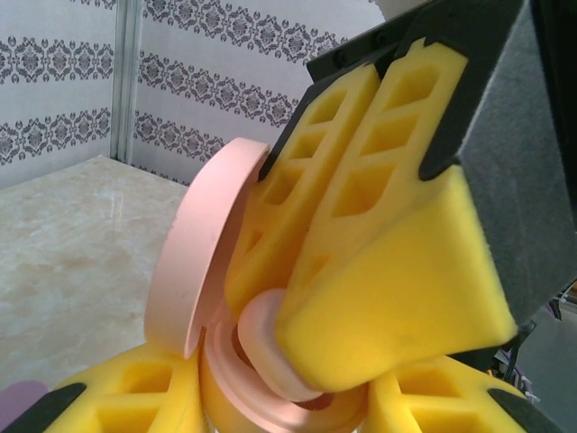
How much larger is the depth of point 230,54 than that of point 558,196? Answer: Approximately 0.663 m
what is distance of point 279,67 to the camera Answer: Approximately 0.717 m
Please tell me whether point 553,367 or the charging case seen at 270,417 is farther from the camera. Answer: Point 553,367
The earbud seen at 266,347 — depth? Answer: Approximately 0.064 m
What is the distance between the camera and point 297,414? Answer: Approximately 0.066 m
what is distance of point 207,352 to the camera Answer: Approximately 0.072 m
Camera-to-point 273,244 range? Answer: Approximately 0.072 m
